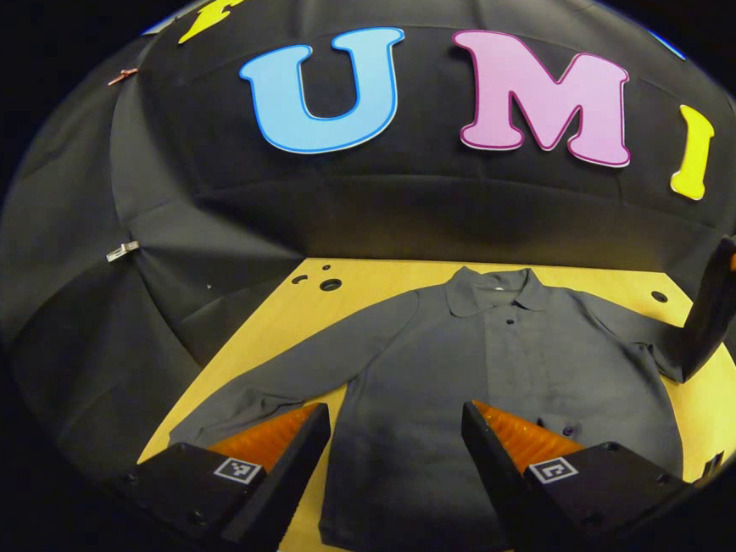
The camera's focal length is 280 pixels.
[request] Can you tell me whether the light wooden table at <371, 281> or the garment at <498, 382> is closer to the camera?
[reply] garment
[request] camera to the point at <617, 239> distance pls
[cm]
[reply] 41.0
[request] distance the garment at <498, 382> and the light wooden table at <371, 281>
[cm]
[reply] 38.9
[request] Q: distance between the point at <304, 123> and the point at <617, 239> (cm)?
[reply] 72.0
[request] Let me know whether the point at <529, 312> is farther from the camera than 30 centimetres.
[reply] Yep.
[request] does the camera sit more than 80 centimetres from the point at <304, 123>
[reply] Nope.
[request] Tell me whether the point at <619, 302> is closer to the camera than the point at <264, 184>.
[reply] Yep.
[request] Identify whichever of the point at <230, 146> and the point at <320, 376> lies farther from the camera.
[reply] point at <230, 146>
